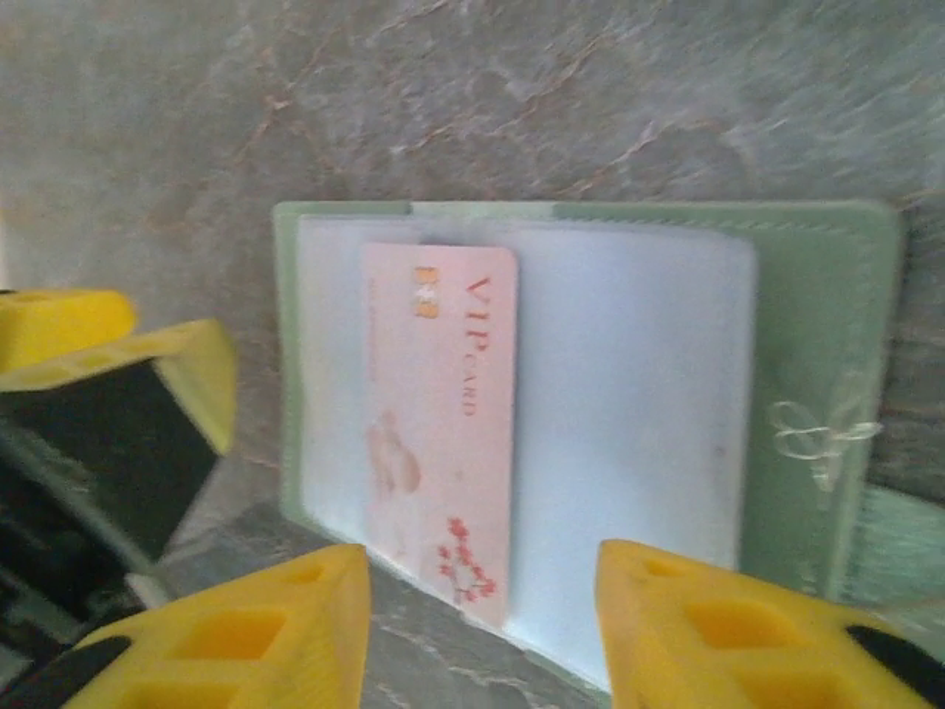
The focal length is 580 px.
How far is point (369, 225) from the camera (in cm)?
16.1
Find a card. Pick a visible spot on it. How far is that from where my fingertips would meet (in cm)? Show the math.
Where the fingertips would meet: at (480, 566), depth: about 9.3 cm
Card: at (440, 302), depth: about 13.9 cm
Forward = object depth - fingertip depth = 13.9 - 9.3 = 4.6 cm
Right of the fingertips: about -0.9 cm
Down from the fingertips: about -4.7 cm
Straight-line distance = sqrt(forward^2 + right^2 + down^2) = sqrt(4.6^2 + (-0.9)^2 + (-4.7)^2) = 6.6 cm
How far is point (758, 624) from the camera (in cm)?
7.0
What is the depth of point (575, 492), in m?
0.12
